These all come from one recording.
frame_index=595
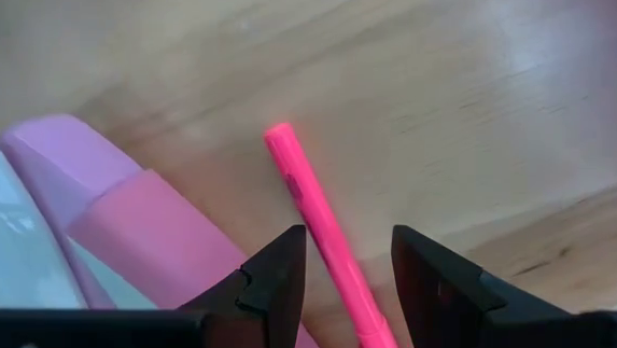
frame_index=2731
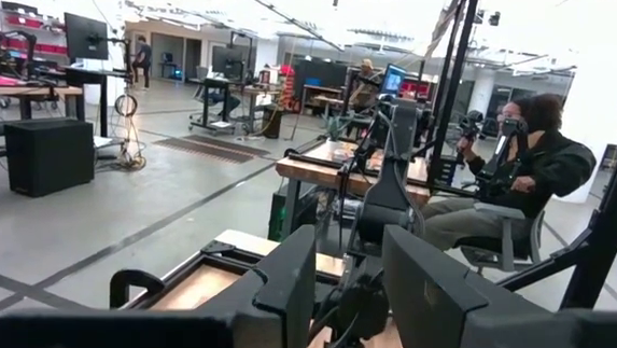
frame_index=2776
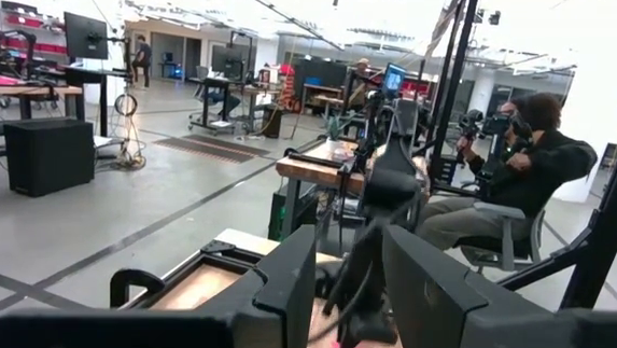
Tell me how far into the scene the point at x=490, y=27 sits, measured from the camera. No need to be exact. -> 4.52 metres
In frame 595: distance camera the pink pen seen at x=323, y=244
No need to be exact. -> 0.12 metres
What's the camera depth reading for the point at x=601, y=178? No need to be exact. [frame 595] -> 0.11 metres
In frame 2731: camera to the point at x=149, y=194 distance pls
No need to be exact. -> 3.34 metres
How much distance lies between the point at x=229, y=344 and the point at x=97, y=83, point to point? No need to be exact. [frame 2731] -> 4.64 metres
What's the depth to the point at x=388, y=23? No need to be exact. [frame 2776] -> 4.86 metres
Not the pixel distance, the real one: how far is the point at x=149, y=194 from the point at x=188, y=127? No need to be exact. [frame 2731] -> 2.89 metres
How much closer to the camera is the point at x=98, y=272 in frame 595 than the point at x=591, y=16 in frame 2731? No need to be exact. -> 3.93 metres
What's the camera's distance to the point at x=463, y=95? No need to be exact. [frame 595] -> 0.10 metres
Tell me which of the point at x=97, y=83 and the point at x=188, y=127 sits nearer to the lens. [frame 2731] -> The point at x=97, y=83
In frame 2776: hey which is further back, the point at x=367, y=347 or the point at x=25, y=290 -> The point at x=25, y=290
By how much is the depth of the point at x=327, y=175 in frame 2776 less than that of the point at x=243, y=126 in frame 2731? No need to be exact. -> 4.23 metres
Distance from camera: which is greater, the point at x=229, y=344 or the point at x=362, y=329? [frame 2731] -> The point at x=362, y=329
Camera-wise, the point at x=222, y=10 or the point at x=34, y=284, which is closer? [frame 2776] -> The point at x=34, y=284
